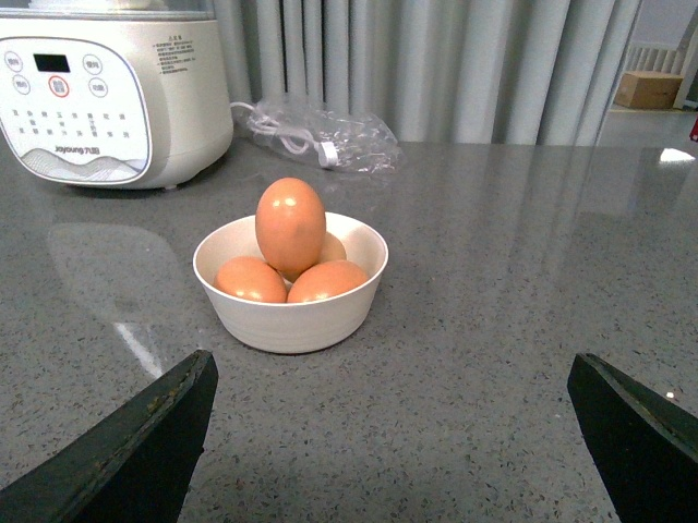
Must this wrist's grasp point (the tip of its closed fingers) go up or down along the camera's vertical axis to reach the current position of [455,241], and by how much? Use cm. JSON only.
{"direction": "up", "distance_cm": 4.5}

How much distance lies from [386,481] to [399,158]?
1.413 ft

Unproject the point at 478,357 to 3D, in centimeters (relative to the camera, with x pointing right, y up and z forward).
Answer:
(7.6, -5.4, 25.6)

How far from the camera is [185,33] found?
416 mm

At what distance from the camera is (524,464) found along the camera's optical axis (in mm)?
196

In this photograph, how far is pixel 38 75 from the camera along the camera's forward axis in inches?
14.99

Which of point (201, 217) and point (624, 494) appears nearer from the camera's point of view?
point (624, 494)

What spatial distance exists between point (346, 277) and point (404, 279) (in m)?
0.089

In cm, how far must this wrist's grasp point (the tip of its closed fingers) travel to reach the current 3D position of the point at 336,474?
11.4

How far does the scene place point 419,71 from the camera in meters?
0.635

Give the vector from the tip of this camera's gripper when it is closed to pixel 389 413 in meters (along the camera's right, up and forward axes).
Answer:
(0.012, -0.052, 0.119)

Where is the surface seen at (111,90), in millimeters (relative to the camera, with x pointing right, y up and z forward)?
(-213, 157, 384)

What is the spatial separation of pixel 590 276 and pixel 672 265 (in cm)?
8.1

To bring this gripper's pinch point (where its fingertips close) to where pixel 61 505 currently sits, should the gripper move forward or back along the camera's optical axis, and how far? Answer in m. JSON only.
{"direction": "back", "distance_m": 0.043}

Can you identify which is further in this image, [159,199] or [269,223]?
[159,199]

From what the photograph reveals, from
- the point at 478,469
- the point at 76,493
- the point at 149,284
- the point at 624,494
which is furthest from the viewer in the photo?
the point at 149,284

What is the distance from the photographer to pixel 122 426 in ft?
0.235

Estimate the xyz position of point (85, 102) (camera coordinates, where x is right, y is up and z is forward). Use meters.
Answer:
(-0.240, 0.149, 0.390)

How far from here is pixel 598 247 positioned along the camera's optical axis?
1.257 ft

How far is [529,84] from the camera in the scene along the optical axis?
0.641 m

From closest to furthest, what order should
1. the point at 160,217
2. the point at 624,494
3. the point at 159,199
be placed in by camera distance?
the point at 624,494 → the point at 160,217 → the point at 159,199

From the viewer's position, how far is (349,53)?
2.039ft

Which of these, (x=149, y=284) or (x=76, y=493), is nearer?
(x=76, y=493)

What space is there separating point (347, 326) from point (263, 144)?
440mm

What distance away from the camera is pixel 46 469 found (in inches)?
2.47

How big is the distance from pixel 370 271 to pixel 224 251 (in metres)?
0.097

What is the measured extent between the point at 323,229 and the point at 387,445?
127 mm
